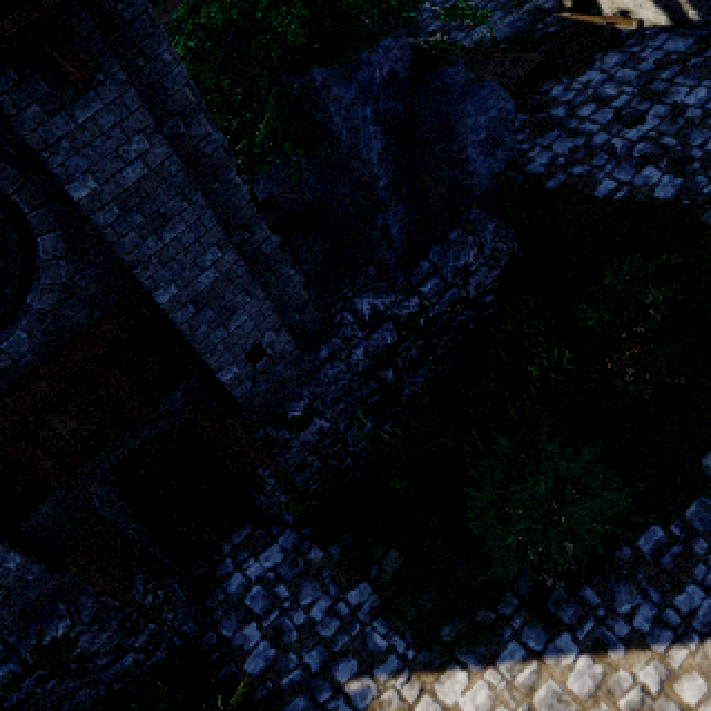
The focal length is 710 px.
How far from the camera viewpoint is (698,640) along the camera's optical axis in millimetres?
8561

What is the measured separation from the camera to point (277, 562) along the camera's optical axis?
33.4 feet

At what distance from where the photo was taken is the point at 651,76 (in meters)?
11.2

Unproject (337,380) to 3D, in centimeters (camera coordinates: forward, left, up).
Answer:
(944, 26, -27)

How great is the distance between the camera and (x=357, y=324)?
947 cm

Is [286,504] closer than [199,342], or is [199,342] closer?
[199,342]

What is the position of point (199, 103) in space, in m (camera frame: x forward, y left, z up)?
(6.60, 1.51, 2.44)

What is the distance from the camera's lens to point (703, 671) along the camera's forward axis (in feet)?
27.8

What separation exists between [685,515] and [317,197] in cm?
607

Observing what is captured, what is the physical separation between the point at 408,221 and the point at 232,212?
2763 mm

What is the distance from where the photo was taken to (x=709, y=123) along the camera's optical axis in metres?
10.3

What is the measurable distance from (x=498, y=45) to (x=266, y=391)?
29.3 ft

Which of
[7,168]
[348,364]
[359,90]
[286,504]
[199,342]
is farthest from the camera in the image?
[286,504]

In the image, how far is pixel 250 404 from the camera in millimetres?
8896

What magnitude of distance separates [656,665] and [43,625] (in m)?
7.01

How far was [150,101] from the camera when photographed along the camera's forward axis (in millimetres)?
6266

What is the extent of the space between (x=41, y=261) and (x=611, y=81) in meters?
9.41

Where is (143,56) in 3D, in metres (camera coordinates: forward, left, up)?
(6.01, 1.88, 2.66)

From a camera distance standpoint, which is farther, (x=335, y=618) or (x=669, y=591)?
(x=335, y=618)

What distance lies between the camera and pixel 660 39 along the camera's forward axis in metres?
11.7

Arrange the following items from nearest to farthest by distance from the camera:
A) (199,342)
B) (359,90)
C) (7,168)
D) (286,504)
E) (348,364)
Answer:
(7,168) → (199,342) → (359,90) → (348,364) → (286,504)

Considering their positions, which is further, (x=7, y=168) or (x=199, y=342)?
(x=199, y=342)

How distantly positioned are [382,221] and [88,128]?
14.0 ft
